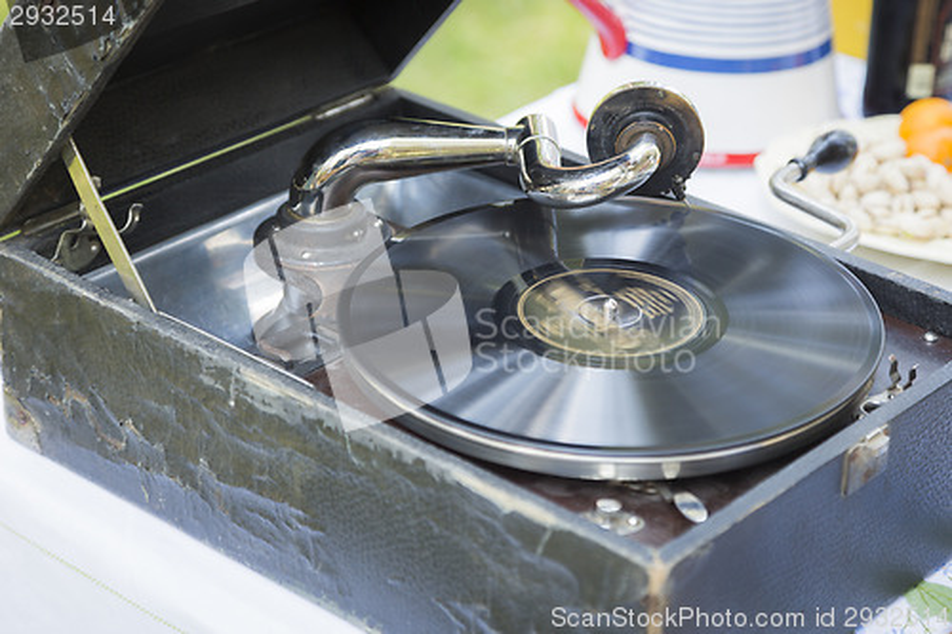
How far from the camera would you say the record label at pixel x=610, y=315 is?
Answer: 98.3 centimeters
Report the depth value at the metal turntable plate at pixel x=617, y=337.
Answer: 97.3 centimeters
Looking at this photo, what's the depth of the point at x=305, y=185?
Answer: 106.9 centimeters
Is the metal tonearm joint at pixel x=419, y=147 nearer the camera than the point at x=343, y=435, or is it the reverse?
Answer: the point at x=343, y=435
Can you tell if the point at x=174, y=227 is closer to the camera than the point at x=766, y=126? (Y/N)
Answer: Y
